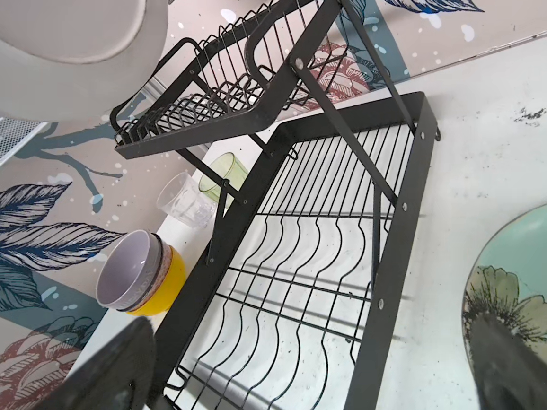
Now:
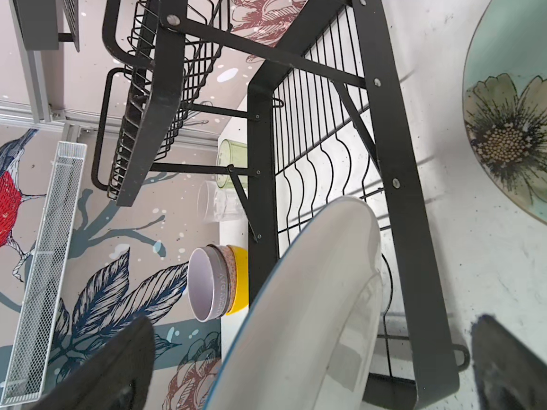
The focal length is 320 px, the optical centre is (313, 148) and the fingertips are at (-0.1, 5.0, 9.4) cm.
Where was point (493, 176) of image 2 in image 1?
[470, 356]
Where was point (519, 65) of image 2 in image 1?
[530, 275]
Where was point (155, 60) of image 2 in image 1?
[270, 83]
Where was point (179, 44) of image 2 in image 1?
[291, 83]
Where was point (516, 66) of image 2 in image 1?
[527, 274]
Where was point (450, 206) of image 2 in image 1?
[410, 354]
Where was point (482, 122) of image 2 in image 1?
[479, 302]
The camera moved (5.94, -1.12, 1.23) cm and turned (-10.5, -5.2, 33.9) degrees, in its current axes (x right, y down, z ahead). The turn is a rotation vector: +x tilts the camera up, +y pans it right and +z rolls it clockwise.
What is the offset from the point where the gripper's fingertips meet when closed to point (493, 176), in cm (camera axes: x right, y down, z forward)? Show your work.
In image 1: (470, 356)
Lens distortion: small, but non-square pixels can throw off triangulation
Depth by eye ≈ 22.9 cm
Right of the camera ≈ 12.9 cm
Down from the camera ≈ 1.8 cm
Offset = (right, down, depth) - fingertips = (12.9, 1.8, 22.9) - (-0.1, 5.0, 9.4) = (13.0, -3.2, 13.5) cm
If I closed now, would that point be between the fingertips? no
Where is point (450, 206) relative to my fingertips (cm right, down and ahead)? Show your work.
In image 1: (410, 354)
Lens distortion: small, but non-square pixels can throw off triangulation
Depth by eye ≈ 28.9 cm
Right of the camera ≈ 12.3 cm
Down from the camera ≈ 4.9 cm
Offset = (right, down, depth) - fingertips = (12.3, 4.9, 28.9) - (-0.1, 5.0, 9.4) = (12.4, -0.1, 19.5) cm
If I closed now, would that point be between the fingertips? no
